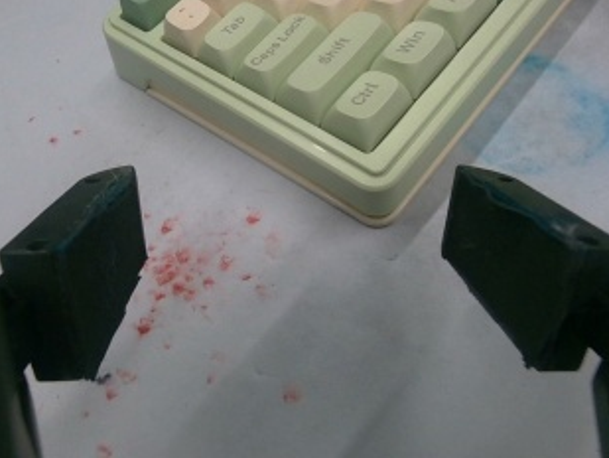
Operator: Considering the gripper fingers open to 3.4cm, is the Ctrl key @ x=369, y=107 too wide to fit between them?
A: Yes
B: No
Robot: B
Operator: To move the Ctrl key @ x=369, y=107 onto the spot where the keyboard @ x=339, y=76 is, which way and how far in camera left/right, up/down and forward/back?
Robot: left: 0.7cm, up: 1.2cm, forward: 0.9cm
